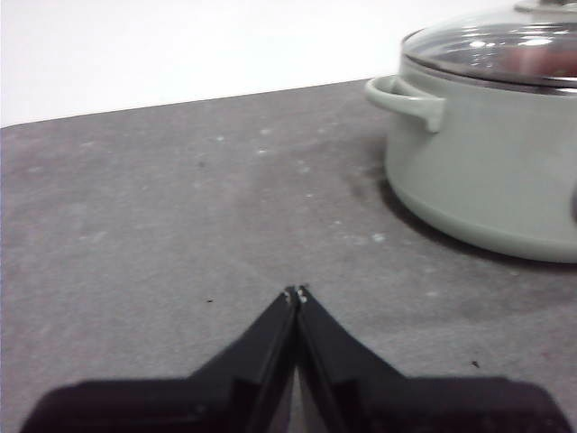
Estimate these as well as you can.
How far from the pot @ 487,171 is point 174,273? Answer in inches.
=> 9.8 inches
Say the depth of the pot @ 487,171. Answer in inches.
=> 11.1 inches
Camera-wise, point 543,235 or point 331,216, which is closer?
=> point 543,235
